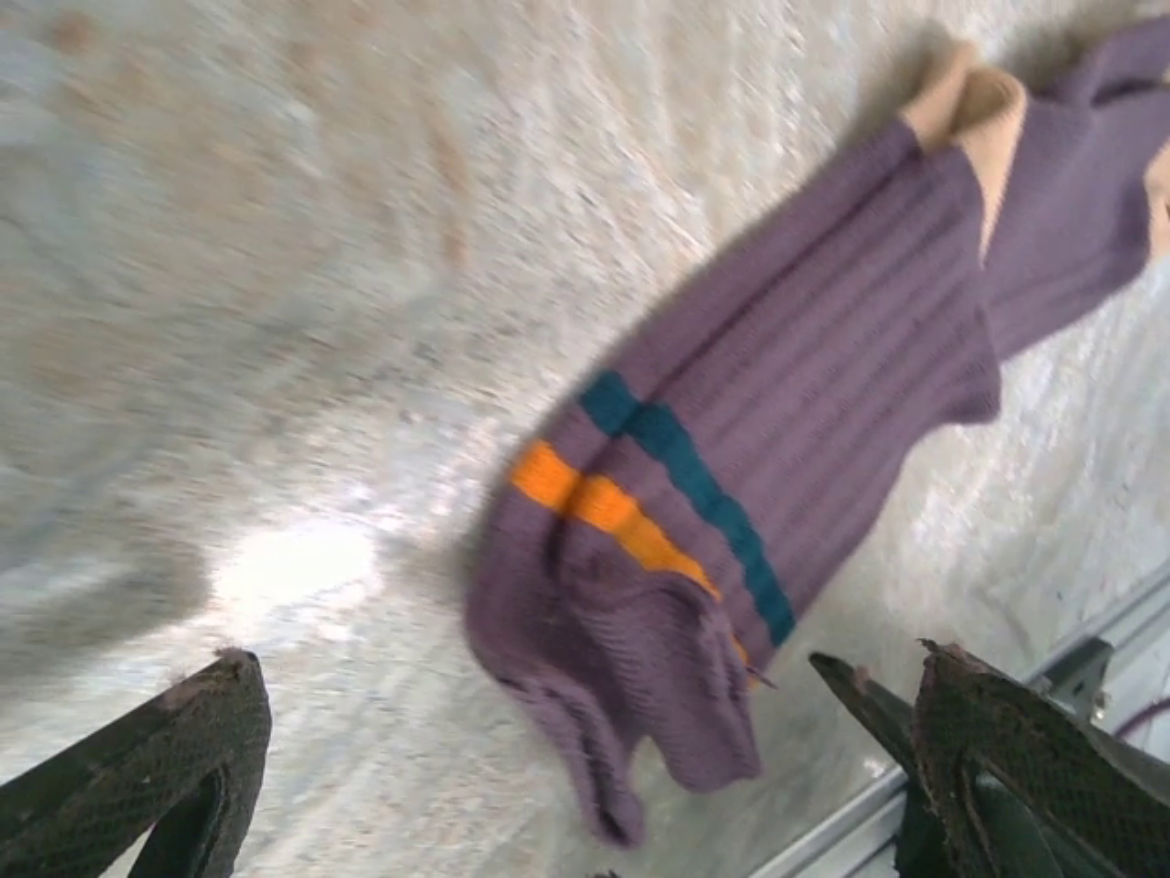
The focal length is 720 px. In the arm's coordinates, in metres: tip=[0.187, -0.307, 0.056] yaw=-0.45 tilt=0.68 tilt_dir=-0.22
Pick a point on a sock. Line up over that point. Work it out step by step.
Sock: at (770, 439)
Where the gripper would land: (429, 554)
Offset right in the picture ~ 0.081 m
Offset up in the picture ~ 0.007 m
Picture right, in the arm's axes = (cos(yaw), sin(yaw)) = (cos(-0.45), sin(-0.45)) = (0.900, -0.435)
Picture up, in the arm's axes = (-sin(yaw), cos(yaw)) = (0.435, 0.900)
Move = offset right * picture right + offset up * picture up = 0.081 * (0.900, -0.435) + 0.007 * (0.435, 0.900) = (0.076, -0.029) m
Goal = tip + move = (0.187, -0.307) + (0.076, -0.029) = (0.263, -0.336) m
Length of the move = sqrt(0.076**2 + (-0.029)**2) = 0.081 m
Lined up already (within 0.02 m)? 0.081 >= 0.02, so no
